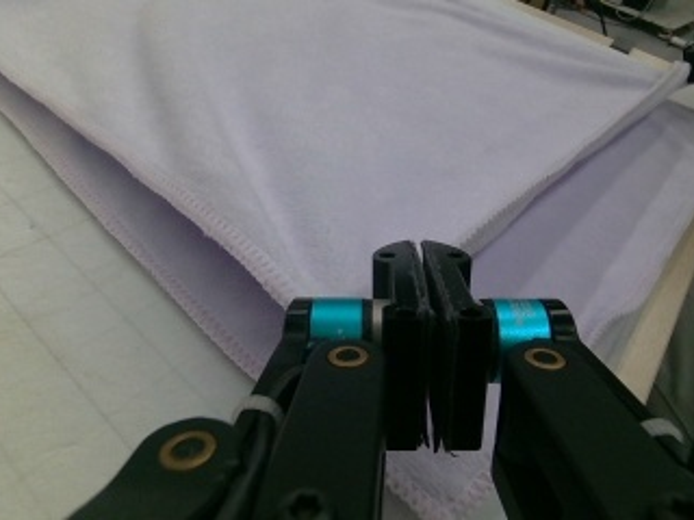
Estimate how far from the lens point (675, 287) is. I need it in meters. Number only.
0.198
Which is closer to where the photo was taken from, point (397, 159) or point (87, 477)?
point (87, 477)
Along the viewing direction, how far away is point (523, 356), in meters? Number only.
0.071
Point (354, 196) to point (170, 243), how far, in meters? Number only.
0.075
